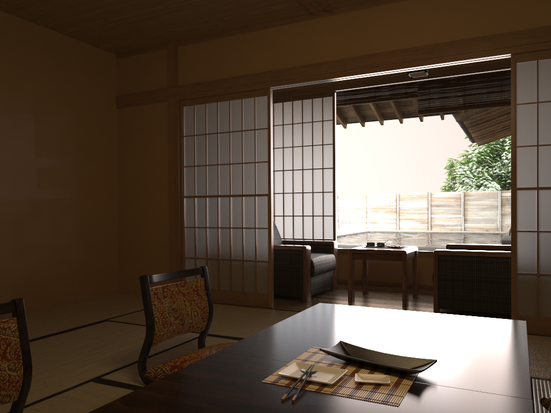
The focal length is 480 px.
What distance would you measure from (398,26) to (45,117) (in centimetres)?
310

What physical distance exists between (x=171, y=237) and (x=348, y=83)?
2726mm

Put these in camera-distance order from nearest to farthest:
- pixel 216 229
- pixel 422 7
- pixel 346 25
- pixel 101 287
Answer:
pixel 422 7, pixel 346 25, pixel 101 287, pixel 216 229

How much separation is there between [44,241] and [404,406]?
3.84 m

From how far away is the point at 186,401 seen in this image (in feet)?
4.14

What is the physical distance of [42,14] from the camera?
395cm

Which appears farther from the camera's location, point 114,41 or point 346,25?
point 114,41

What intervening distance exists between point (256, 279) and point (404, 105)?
3.78 metres

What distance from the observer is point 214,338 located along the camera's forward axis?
3.22 meters

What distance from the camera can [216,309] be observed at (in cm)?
417

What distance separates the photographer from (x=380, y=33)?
147 inches

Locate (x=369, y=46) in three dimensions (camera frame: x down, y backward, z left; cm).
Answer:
(-134, -377, -75)

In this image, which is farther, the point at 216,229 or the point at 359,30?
the point at 216,229

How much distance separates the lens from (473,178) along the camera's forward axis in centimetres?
1493

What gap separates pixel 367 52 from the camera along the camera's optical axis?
3774 millimetres

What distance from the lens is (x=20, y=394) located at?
171 centimetres

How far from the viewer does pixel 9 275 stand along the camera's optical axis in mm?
3939

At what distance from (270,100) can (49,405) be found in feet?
9.65

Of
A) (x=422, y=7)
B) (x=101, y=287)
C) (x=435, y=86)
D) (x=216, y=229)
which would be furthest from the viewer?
(x=216, y=229)

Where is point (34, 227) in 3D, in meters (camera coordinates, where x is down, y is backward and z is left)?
(0.10, -4.14, 2.09)

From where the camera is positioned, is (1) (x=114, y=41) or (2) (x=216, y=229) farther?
(2) (x=216, y=229)

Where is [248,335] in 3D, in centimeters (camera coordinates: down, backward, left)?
(82, -330, 18)

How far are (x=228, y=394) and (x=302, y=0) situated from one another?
322 cm
